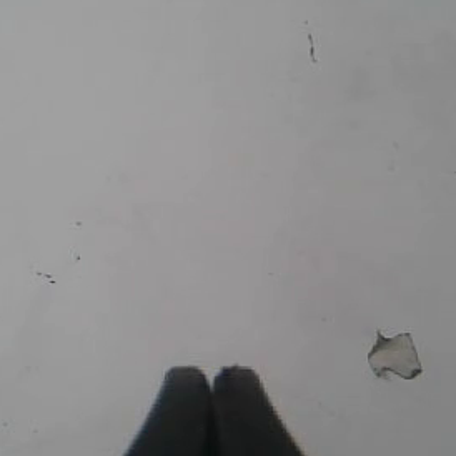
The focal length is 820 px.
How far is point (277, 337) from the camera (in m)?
0.31
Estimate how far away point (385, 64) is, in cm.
43.7
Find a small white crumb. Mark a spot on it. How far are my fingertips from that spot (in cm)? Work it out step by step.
Where the fingertips would meet: at (209, 427), depth ≈ 12.0 cm
Small white crumb: at (395, 356), depth ≈ 30.8 cm
Forward = object depth − fingertip depth = 30.8 − 12.0 = 18.8 cm
Right of the fingertips ≈ 7.2 cm
Down from the fingertips ≈ 2.4 cm
Distance = √(forward² + right² + down²) = √(18.8² + 7.2² + 2.4²) = 20.3 cm
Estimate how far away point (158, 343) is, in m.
0.30
